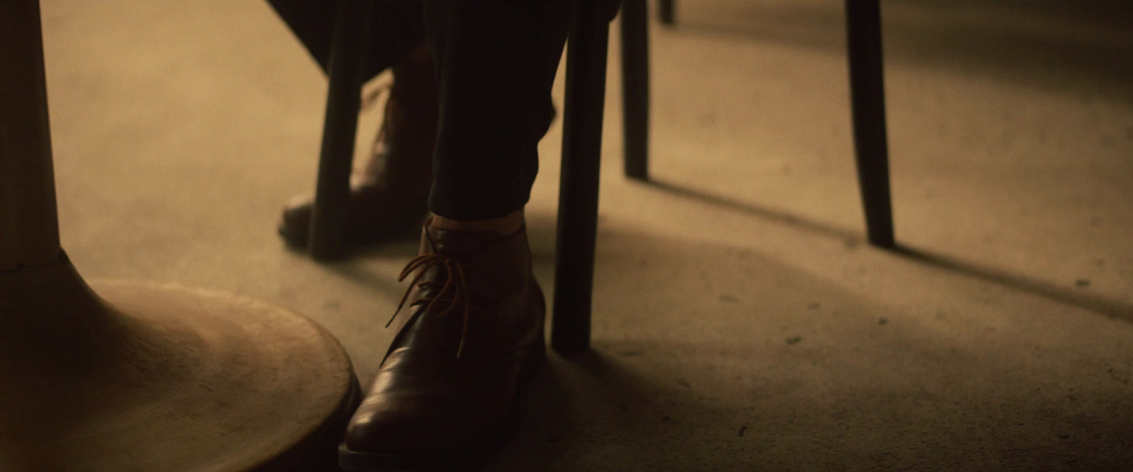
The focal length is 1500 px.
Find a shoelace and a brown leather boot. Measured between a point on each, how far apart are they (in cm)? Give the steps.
Shoelace: at (447, 284), depth ≈ 137.9 cm
Brown leather boot: at (388, 165), depth ≈ 183.9 cm
Gap across the image ≈ 17.1 cm
Depth gap = 183.9 − 137.9 = 46.0 cm
Distance = √(gap across the image² + depth gap²) = √(17.1² + 46.0²) = 49.1 cm
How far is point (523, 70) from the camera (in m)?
1.326
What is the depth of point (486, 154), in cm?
133.9
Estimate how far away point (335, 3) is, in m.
1.710
